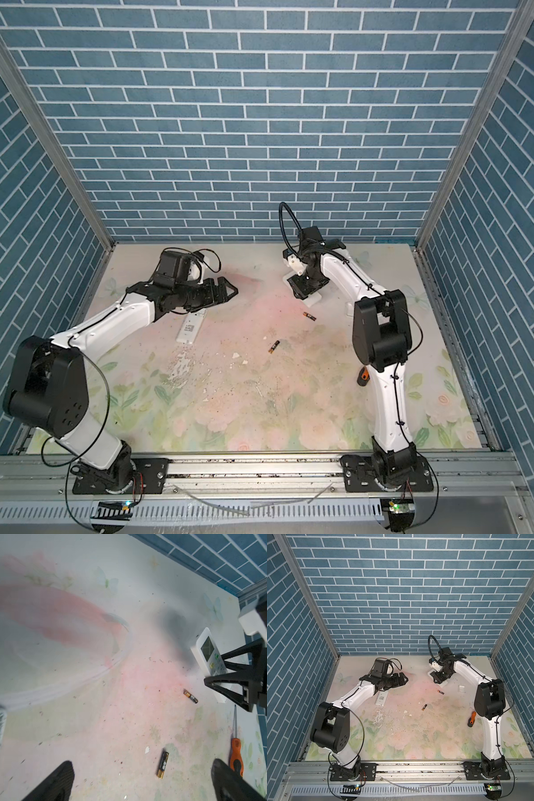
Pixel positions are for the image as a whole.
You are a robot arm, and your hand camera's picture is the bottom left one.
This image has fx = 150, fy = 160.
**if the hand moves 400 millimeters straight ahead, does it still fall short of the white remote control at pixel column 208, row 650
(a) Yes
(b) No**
b

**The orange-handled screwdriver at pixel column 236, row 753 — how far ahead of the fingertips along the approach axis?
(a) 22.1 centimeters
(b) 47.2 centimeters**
a

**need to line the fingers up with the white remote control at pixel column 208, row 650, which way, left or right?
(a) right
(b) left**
a

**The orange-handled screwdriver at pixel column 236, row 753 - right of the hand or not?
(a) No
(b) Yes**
b

